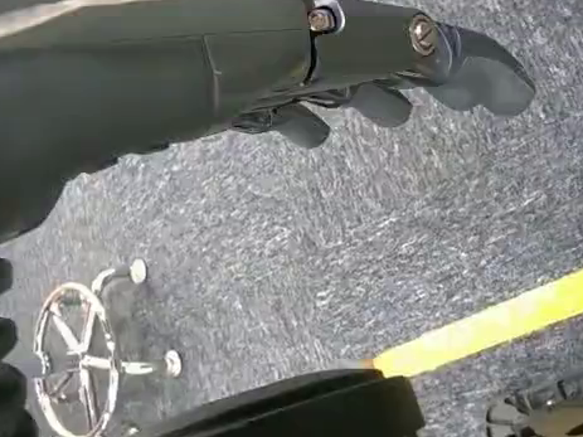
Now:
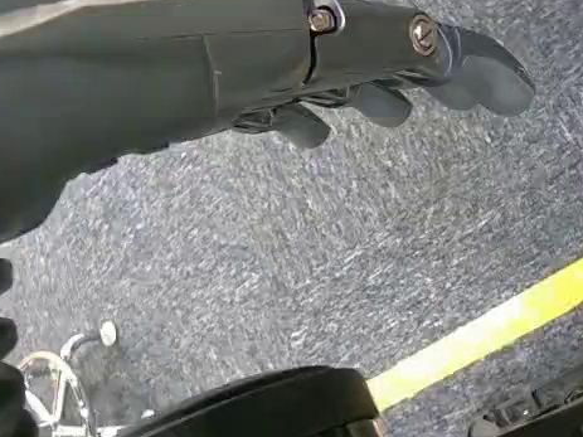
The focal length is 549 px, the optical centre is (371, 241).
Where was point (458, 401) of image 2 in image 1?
[481, 380]
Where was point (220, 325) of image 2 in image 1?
[248, 276]
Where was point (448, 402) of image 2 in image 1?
[470, 380]
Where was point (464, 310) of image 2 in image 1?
[496, 290]
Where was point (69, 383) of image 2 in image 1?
[98, 316]
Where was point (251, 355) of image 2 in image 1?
[275, 310]
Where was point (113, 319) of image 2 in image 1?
[144, 258]
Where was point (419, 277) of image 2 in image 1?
[454, 251]
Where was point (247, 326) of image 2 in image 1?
[274, 280]
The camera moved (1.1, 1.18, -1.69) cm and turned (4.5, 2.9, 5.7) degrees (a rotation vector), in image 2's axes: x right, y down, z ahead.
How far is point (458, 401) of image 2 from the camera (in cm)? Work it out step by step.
Match in image 1: (481, 380)
Lens distortion: small
Without the rotation = (481, 380) rotated by (-4.5, -2.9, -5.7) degrees = (470, 415)
Parallax in y = 415 − 401 = 14 px
Pixels from centre = 415 − 241 = 174 px
Depth = (focal length × move down − pixels from centre × move ahead) / parallax = (549 × 1.18 − 174 × (-1.69)) / 14 = (647.82 − (-294.06)) / 14 = 941.88 / 14 = 67.3 cm
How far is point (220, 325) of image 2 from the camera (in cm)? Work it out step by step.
Match in image 1: (248, 276)
Lens distortion: small
Without the rotation = (248, 276) rotated by (-4.5, -2.9, -5.7) degrees = (224, 334)
Parallax in y = 334 − 325 = 9 px, too small to triangulate
Depth by eye ≈ 92.3 cm
